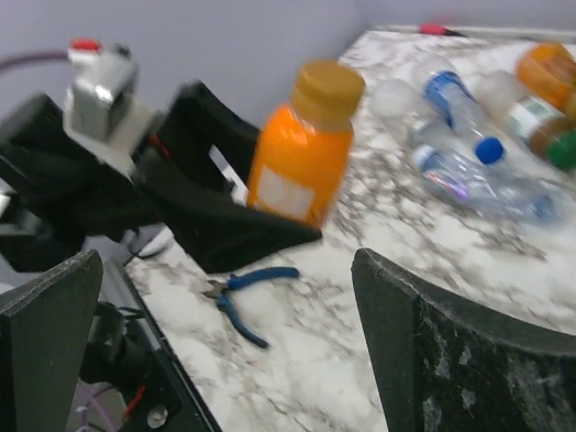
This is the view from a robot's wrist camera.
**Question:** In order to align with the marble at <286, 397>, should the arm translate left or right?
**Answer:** Right!

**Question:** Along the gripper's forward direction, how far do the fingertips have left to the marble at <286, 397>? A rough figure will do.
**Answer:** Roughly 7 centimetres.

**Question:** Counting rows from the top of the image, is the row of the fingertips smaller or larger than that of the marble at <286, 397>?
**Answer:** Smaller.

